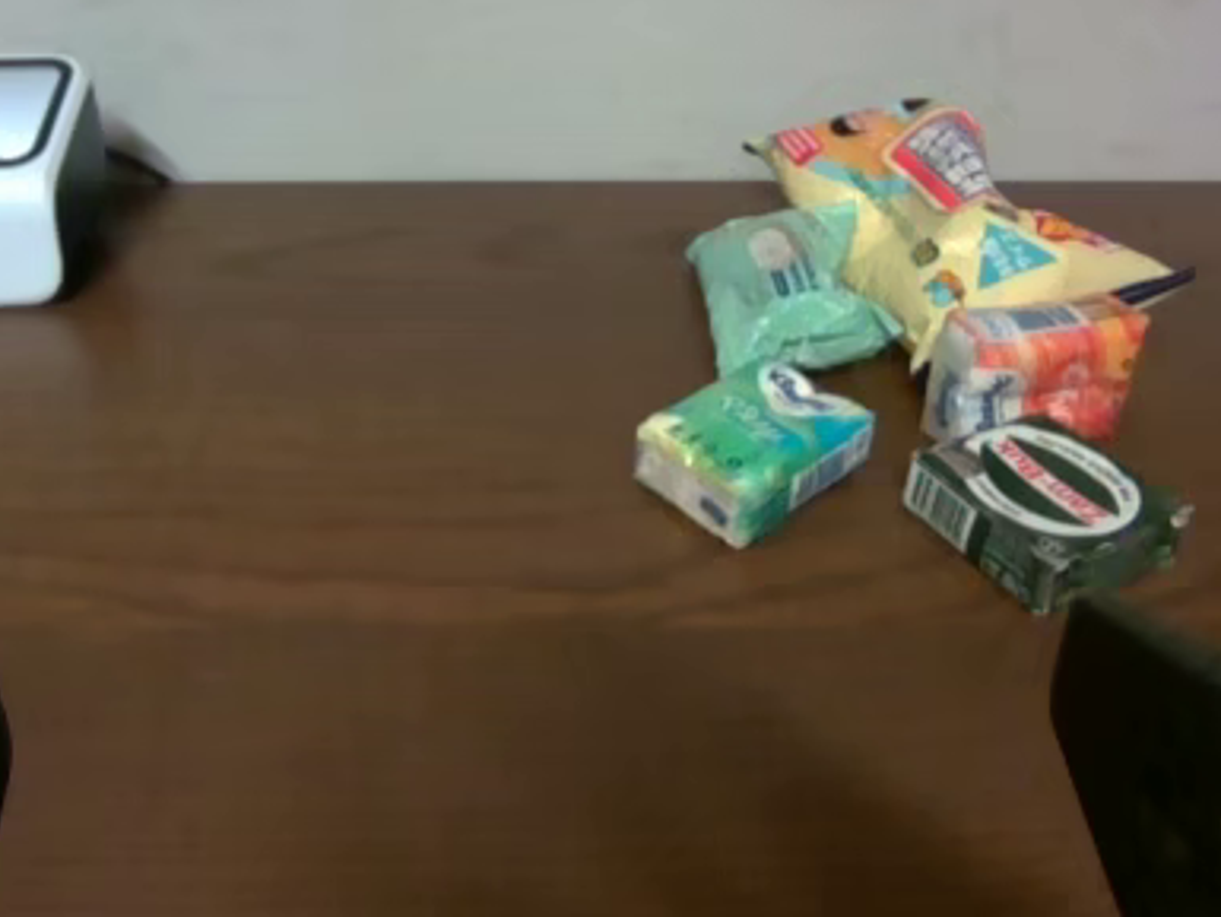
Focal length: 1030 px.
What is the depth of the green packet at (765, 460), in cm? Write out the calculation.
Physical size ~ 5.3 cm
Edges: (710, 385), (798, 505)
Apparent size = sqrt((798 - 710)**2 + (505 - 385)**2) = 149 px
Distance = focal length * physical size / apparent size = 1030 * 5.3 / 149 = 36.6 cm
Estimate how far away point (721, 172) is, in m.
0.61
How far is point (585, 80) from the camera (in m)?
0.59
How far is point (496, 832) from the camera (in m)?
0.26
